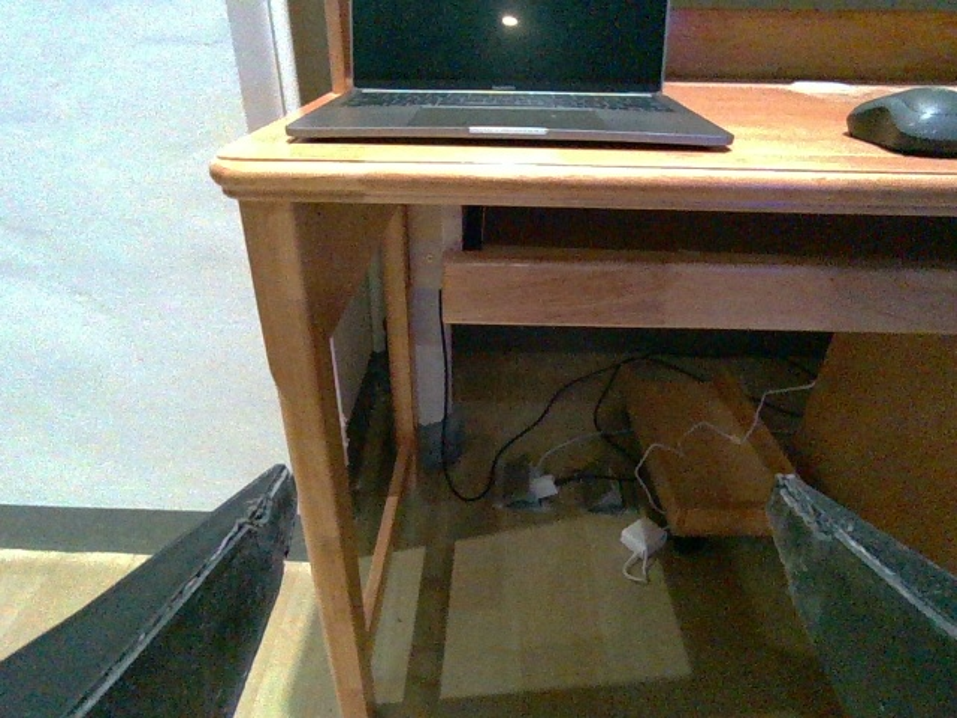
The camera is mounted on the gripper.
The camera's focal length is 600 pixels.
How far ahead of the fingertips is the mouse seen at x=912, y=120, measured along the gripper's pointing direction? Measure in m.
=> 0.341 m
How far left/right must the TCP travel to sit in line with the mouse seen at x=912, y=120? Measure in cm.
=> right 27.8 cm
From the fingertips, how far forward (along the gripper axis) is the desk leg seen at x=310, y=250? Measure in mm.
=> 332 mm
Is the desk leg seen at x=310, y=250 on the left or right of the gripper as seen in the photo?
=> left
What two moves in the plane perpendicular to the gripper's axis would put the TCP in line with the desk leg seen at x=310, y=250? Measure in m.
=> left 0.127 m and down 0.071 m
